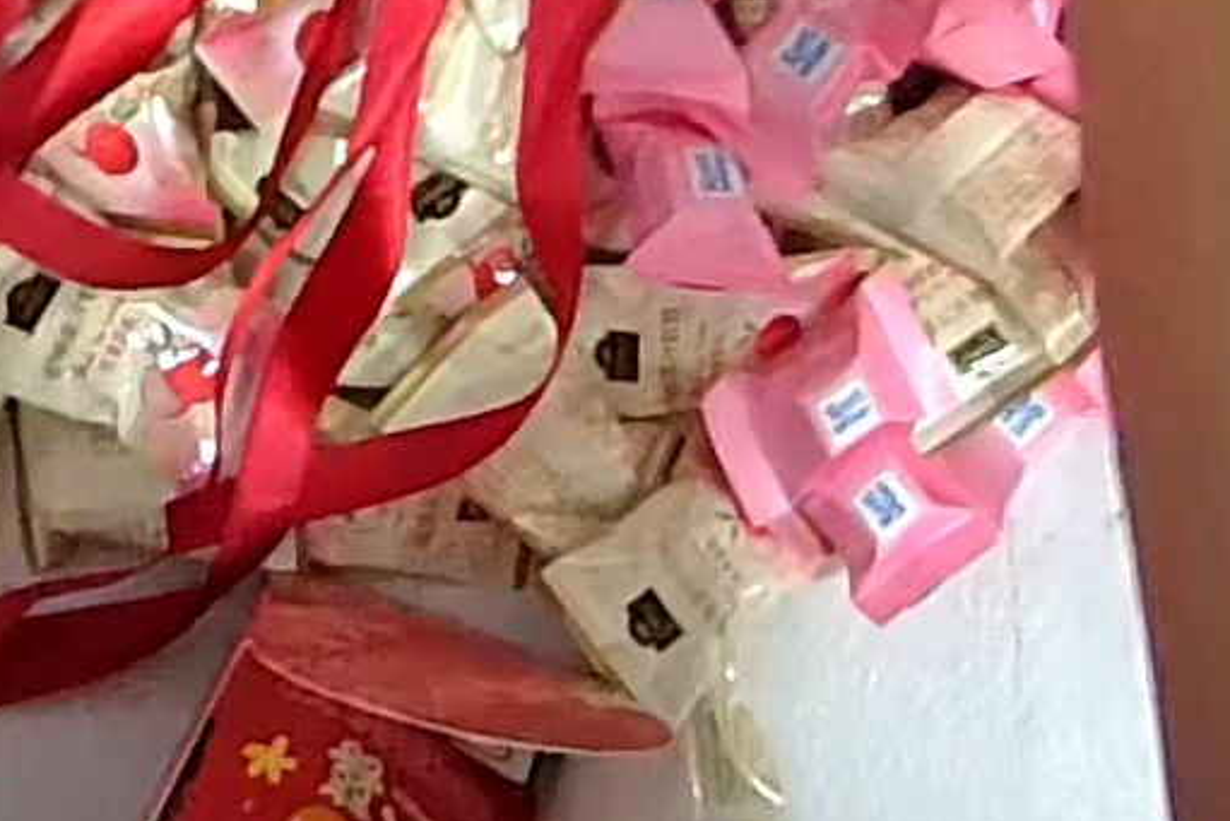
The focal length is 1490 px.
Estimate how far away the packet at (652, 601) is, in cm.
32.3
